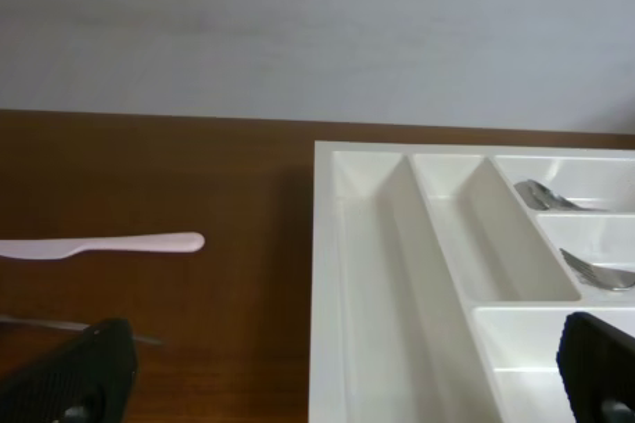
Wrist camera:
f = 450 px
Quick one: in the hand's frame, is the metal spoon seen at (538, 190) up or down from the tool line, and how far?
down: 5.4in
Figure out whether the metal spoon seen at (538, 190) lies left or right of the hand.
right
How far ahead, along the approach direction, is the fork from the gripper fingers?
8.9in
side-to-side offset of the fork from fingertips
right: 8.3in
